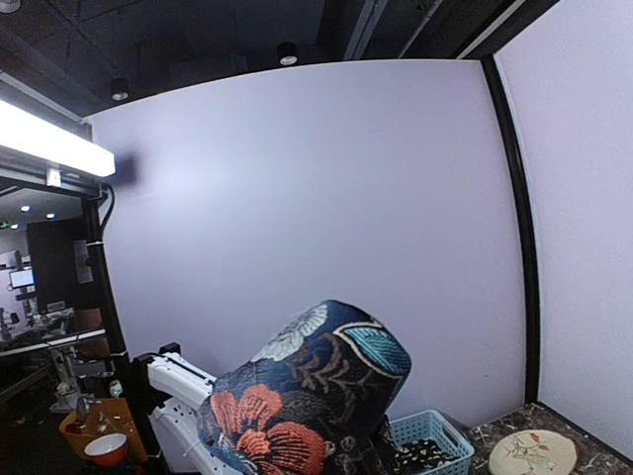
Pixel x=230, y=326 and pixel x=108, y=84: which of them is farther from the lens?
[1] pixel x=230, y=326
[2] pixel x=108, y=84
2
how far away is pixel x=420, y=51 from the camera in this shot
[1] 2121 mm
[2] 4506 mm
[3] 1455 mm
[4] 3091 mm
4
Which has more distance from the camera: pixel x=25, y=172 or pixel x=157, y=311?
[1] pixel x=157, y=311
[2] pixel x=25, y=172
1
I'd like the distance from the camera to pixel x=107, y=428.
[1] 1527 mm
[2] 149 mm
[3] 323 mm
[4] 702 mm
4
How much distance separates the camera from pixel x=92, y=168?
[1] 533 mm
[2] 833 mm
1
What distance separates pixel x=25, y=172 from pixel x=420, y=51?
[1] 3674 mm
[2] 6807 mm
1
